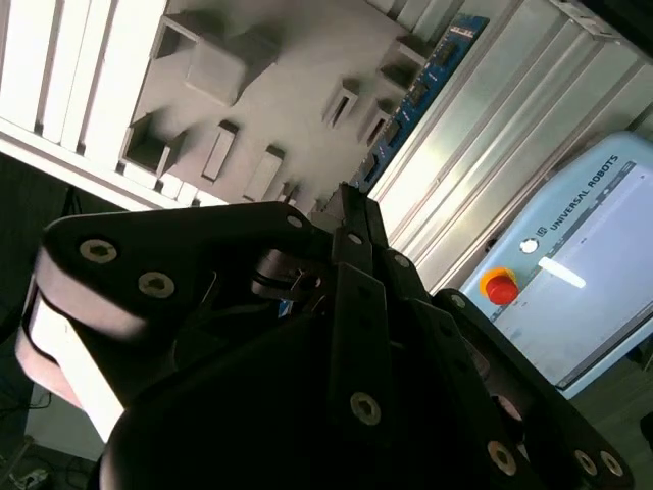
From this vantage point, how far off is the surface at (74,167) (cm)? I'd say 40.4 cm.
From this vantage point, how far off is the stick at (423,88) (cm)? I'd say 15.6 cm.
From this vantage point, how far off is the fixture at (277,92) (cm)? I'd say 34.9 cm.
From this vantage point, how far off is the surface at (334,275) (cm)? I'd say 10.1 cm.
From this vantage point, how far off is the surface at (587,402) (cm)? I'd say 181.4 cm.
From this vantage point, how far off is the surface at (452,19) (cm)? I'd say 32.2 cm.
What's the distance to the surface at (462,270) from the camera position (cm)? About 44.7 cm from the camera.
